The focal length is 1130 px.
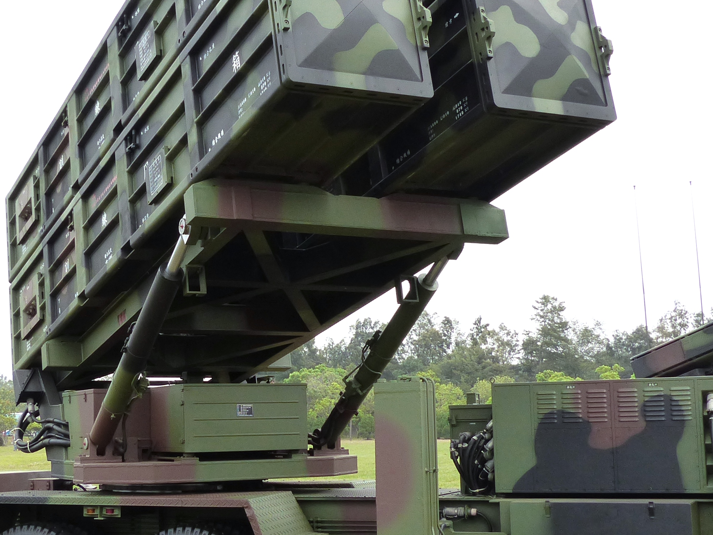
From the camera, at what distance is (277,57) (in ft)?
16.1

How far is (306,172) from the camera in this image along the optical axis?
230 inches

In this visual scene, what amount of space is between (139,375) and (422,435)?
7.60ft

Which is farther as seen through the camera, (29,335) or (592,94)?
(29,335)

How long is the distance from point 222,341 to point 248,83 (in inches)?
127

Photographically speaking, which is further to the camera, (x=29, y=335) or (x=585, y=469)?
(x=29, y=335)

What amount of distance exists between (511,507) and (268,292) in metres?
2.20

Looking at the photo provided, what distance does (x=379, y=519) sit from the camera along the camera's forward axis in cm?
524

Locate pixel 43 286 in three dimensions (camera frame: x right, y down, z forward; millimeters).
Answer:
(-2344, 142, 8300)

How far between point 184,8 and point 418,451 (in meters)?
2.65

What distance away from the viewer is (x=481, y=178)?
6406 millimetres

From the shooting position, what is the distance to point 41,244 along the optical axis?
8.36 metres

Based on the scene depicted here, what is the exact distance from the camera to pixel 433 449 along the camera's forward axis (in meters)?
5.26

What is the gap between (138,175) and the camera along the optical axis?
660 centimetres

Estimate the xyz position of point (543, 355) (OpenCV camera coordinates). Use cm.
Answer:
(900, 427, 5592)

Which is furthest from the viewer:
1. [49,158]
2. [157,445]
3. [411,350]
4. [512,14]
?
[411,350]

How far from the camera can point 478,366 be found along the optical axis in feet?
190

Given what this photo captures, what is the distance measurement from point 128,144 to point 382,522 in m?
2.86

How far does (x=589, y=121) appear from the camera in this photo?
575 centimetres

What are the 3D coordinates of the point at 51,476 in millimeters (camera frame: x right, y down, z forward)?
(-2188, 1500, 7955)

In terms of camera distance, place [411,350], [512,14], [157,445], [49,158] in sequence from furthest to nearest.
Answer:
[411,350] > [49,158] > [157,445] > [512,14]

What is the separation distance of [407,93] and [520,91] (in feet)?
2.20
